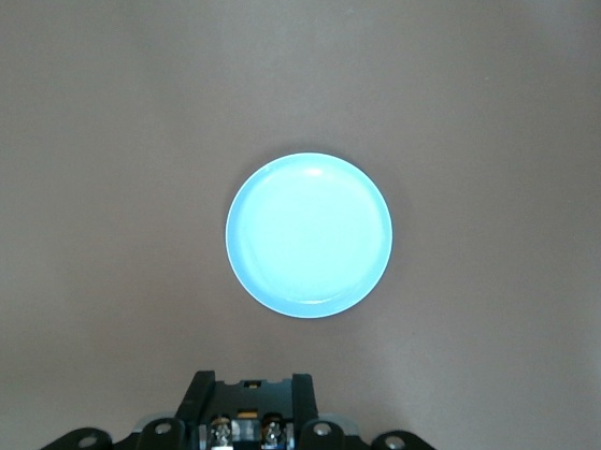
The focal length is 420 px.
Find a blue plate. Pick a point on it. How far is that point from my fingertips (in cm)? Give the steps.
Where the fingertips would meet: pixel (252, 411), depth: about 16.4 cm
Blue plate: pixel (309, 235), depth: about 48.1 cm
Ahead = object depth - fingertip depth = 48.1 - 16.4 = 31.7 cm
Right of the fingertips: about 4.5 cm
Down from the fingertips: about -8.3 cm
Straight-line distance = sqrt(ahead^2 + right^2 + down^2) = sqrt(31.7^2 + 4.5^2 + (-8.3)^2) = 33.1 cm
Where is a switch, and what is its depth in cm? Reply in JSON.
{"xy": [249, 434], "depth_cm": 13.1}
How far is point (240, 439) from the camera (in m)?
0.131
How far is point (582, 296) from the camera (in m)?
0.473
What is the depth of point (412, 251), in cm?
47.9
